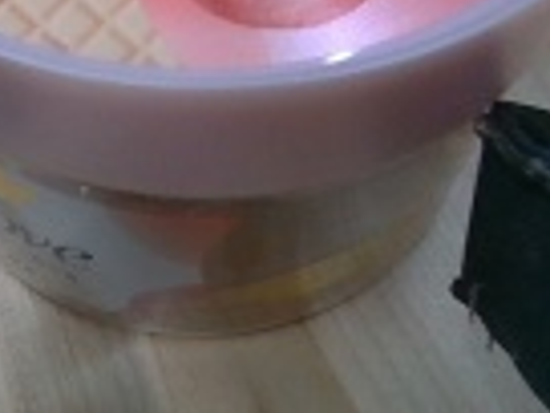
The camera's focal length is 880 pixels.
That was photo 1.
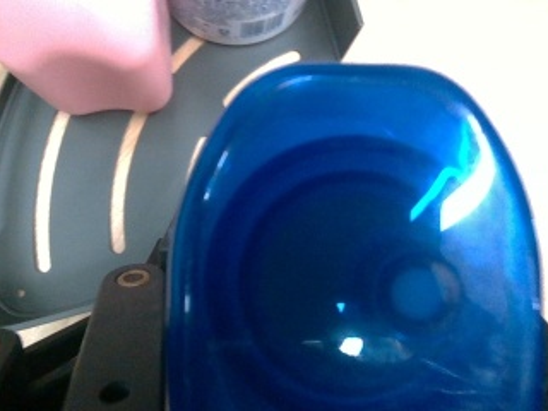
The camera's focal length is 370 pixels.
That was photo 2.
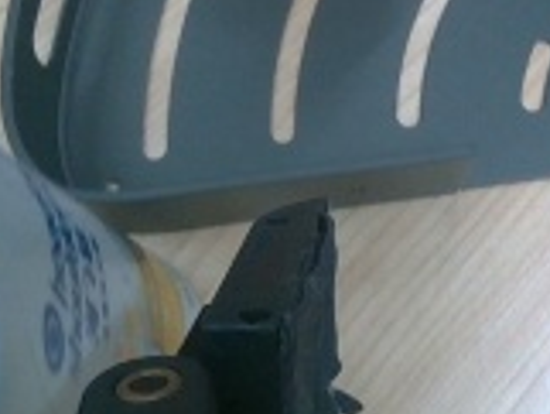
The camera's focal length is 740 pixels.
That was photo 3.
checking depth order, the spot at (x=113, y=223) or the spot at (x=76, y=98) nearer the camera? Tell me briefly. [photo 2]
Closer: the spot at (x=76, y=98)
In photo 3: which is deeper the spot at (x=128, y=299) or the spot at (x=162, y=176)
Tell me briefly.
It would be the spot at (x=162, y=176).
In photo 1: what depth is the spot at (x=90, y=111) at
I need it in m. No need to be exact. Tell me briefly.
I'd say 0.07 m.
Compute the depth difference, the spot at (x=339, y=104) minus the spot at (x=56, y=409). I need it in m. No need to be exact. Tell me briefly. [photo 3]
About 0.13 m further away.
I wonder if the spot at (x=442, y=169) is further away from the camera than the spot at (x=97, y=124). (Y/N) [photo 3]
N
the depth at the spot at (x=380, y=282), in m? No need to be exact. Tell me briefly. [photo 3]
It's roughly 0.23 m from the lens.
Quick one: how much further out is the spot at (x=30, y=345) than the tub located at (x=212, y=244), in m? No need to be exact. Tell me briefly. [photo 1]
It's 0.04 m deeper.
